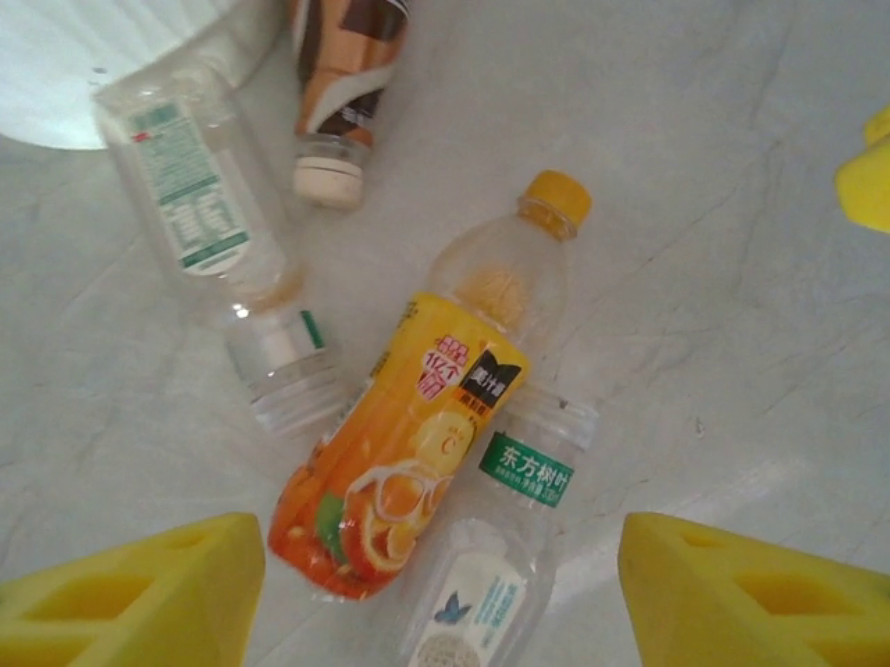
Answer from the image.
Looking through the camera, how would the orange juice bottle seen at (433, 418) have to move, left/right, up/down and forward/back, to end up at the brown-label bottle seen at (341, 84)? 4.2 cm left / 14.8 cm up / 2.7 cm forward
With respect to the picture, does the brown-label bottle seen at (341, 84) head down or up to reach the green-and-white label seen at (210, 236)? down
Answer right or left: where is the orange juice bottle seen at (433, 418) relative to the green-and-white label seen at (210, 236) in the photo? right
